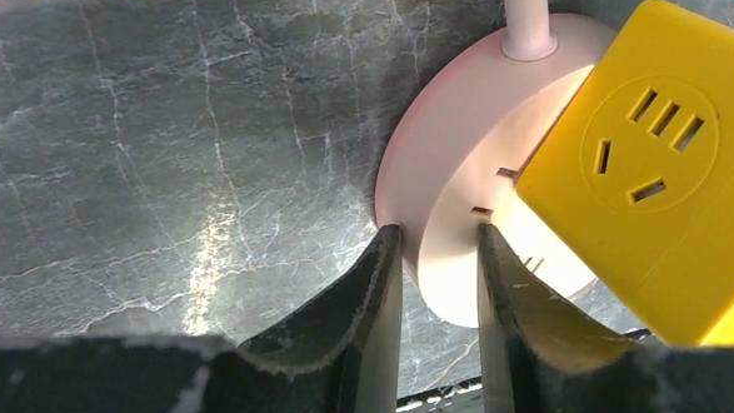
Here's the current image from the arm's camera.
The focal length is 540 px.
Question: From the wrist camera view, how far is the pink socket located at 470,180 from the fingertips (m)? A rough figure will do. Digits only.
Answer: 0.02

